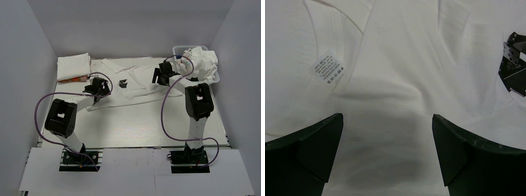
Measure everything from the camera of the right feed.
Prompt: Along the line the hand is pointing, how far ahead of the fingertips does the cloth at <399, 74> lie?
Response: 5.1 centimeters.

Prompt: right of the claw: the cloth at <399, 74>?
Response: Yes.

